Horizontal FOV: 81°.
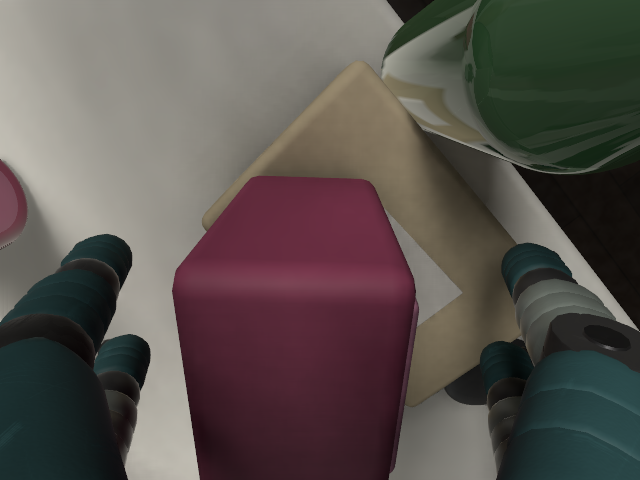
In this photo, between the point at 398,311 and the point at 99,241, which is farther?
the point at 99,241

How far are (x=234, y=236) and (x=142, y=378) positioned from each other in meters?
0.069

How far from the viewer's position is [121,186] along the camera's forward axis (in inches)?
7.68

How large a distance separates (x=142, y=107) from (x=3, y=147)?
0.075m

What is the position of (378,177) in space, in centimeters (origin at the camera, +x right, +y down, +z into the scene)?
(2.2, -2.4, 14.3)

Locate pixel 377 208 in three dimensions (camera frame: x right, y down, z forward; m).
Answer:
(0.016, -0.009, 0.106)

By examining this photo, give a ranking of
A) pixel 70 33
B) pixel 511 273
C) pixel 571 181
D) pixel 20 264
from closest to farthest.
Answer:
1. pixel 511 273
2. pixel 70 33
3. pixel 20 264
4. pixel 571 181

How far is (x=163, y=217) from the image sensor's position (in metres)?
0.201

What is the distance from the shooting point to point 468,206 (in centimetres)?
14.7

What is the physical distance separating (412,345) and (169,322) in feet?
0.581

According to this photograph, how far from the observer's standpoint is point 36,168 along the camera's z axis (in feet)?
0.628

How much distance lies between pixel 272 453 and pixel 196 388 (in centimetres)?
2.4

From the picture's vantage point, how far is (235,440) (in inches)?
3.31

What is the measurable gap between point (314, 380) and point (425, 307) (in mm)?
99

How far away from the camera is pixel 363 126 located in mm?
136

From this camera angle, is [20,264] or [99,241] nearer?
[99,241]

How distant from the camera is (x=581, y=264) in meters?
0.213

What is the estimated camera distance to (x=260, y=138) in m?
0.186

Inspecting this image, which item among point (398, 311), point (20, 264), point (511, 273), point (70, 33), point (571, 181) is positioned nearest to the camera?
point (398, 311)

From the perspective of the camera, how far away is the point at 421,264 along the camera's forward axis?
156 millimetres

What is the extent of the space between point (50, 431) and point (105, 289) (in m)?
0.049

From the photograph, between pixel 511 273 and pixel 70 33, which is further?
pixel 70 33

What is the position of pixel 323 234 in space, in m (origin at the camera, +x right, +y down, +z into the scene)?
(0.001, -0.001, 0.085)
